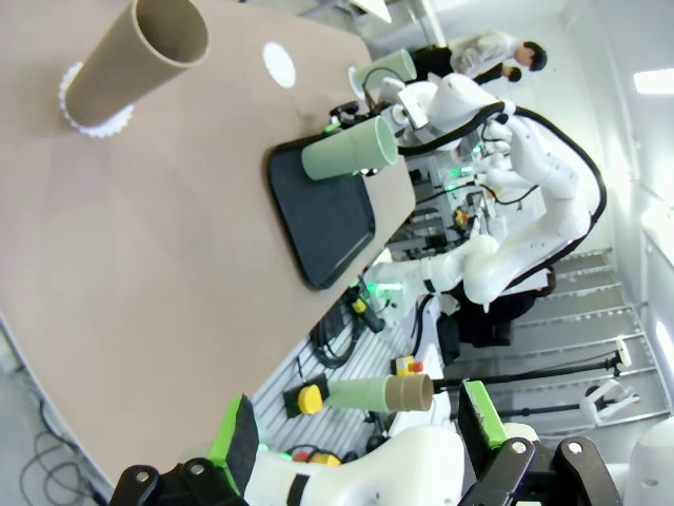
From the camera, how far is pixel x=27, y=128 in m? -> 0.269 metres.
From the camera, how far is pixel x=268, y=97 in m? -> 0.625 metres.
From the camera, how far is the bare white coaster seen at x=278, y=60 in m? -> 0.670 metres.
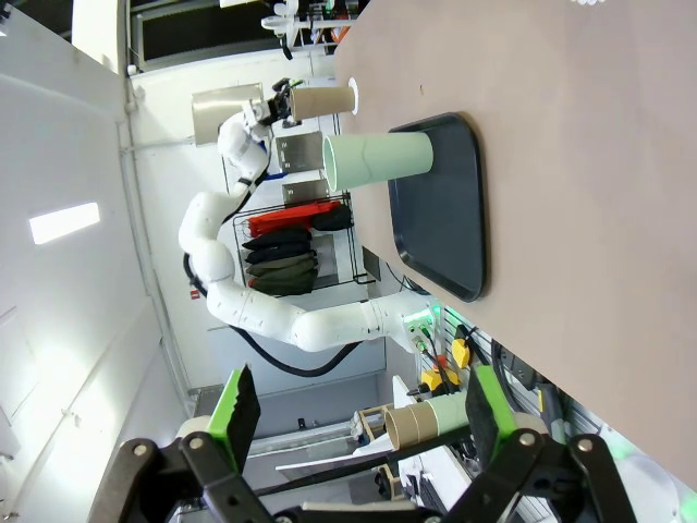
From the camera, how far is the bright light panel seen at x=65, y=223 in m? -> 2.258 metres.
From the camera, how far is the white wall seen at x=54, y=131 in m? -> 2.085 metres.
From the camera, how far is pixel x=64, y=321 in m? -> 2.093 metres.
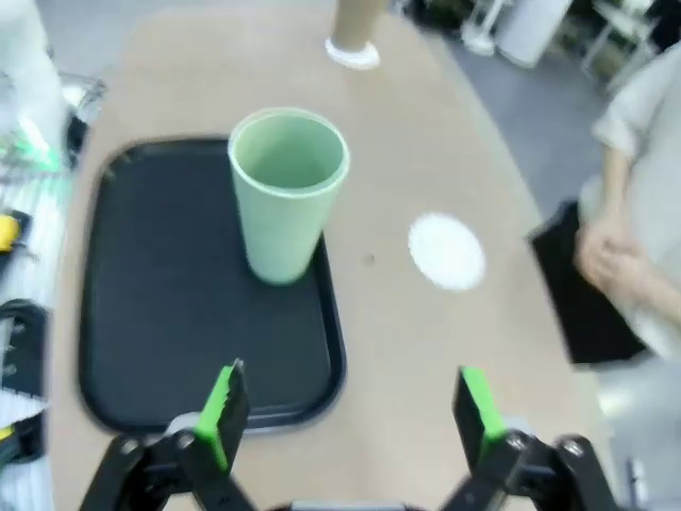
From the camera, how far is the tray seen at x=139, y=352 in m? -> 0.326 metres.
From the camera, how far is the upright mint cup seen at x=288, y=196 in m? -> 0.249 metres.
From the camera, how far is pixel x=568, y=98 in m? -> 2.477 metres.
